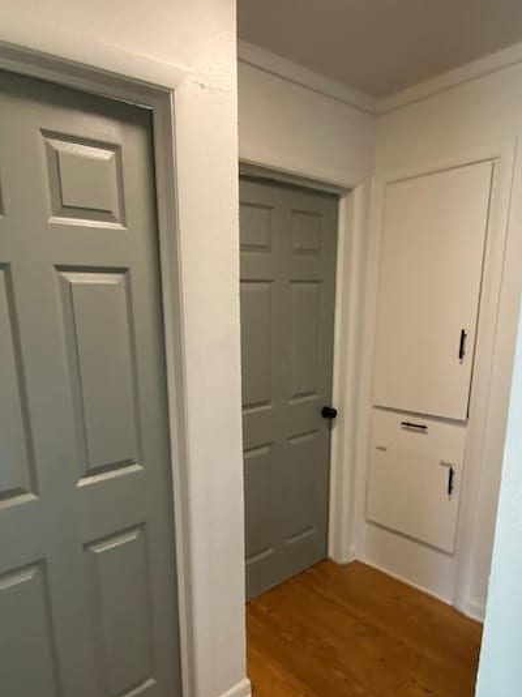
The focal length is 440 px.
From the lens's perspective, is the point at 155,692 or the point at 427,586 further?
the point at 427,586

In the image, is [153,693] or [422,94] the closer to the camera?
[153,693]

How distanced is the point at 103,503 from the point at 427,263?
70.5 inches

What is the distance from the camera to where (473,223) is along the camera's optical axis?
2.12 metres

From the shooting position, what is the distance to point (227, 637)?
1433mm

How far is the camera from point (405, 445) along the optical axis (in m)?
2.32

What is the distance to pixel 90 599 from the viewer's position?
117 cm

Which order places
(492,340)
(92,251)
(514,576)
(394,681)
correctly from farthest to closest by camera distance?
(492,340) > (394,681) > (92,251) > (514,576)

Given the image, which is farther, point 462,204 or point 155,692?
point 462,204

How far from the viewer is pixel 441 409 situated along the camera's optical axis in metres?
2.19

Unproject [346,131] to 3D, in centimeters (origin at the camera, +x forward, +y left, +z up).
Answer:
(225, -36, 95)

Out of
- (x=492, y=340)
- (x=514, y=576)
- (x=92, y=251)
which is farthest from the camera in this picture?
(x=492, y=340)

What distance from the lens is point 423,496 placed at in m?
2.26

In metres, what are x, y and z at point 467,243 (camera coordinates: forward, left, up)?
(2.13, -0.87, 0.42)

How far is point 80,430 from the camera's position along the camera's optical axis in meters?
1.15

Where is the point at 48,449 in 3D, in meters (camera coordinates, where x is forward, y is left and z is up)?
(1.08, 0.56, -0.27)

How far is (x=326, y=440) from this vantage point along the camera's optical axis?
240cm

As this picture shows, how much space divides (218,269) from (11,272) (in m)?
0.56

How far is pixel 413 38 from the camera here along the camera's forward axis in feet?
6.20

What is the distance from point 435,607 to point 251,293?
5.80 feet

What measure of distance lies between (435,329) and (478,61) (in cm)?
105

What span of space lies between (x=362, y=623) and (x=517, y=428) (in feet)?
5.77

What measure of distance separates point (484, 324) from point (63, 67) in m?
1.82
